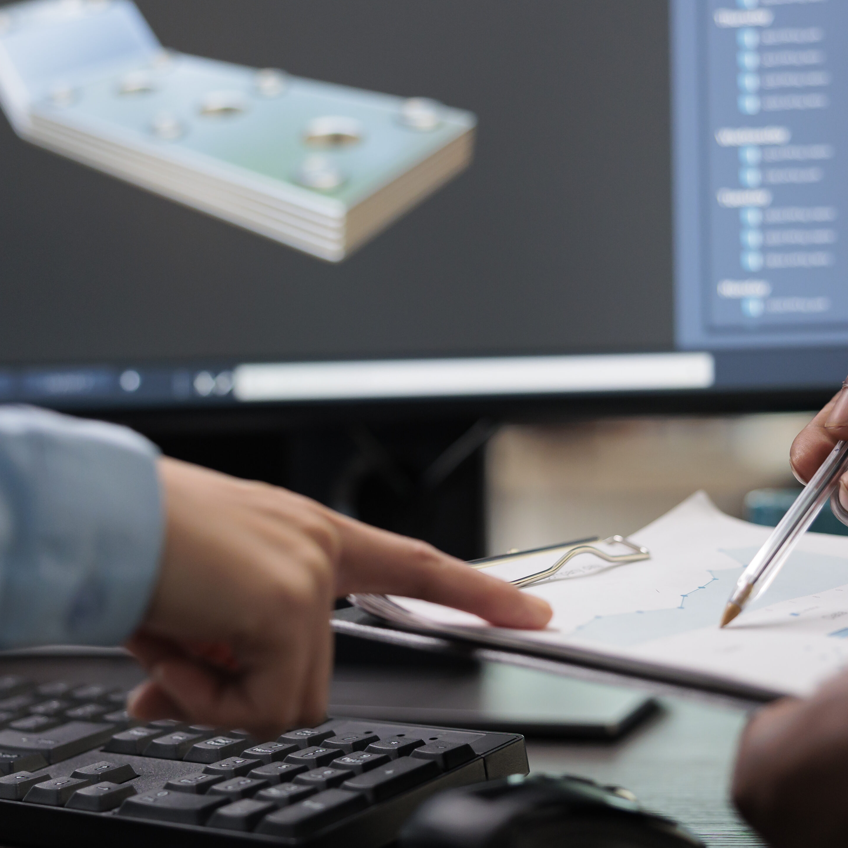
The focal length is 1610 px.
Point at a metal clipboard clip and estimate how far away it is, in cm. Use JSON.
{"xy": [566, 557], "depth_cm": 70.7}
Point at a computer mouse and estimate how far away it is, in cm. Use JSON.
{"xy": [545, 843], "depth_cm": 54.6}
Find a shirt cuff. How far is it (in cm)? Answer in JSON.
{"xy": [87, 539], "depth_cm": 54.1}
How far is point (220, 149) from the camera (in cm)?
101.1
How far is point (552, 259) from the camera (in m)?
1.001
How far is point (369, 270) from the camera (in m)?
1.012
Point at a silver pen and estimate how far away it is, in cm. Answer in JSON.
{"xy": [792, 527], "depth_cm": 65.5}
